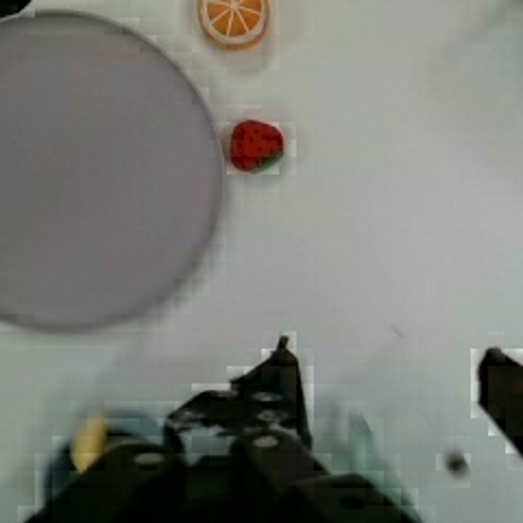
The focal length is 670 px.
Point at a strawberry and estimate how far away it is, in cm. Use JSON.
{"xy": [256, 144], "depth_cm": 53.6}
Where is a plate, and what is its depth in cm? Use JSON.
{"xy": [57, 168], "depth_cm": 52.0}
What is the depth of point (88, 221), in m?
0.53
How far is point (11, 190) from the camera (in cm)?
52.1
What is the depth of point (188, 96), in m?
0.53
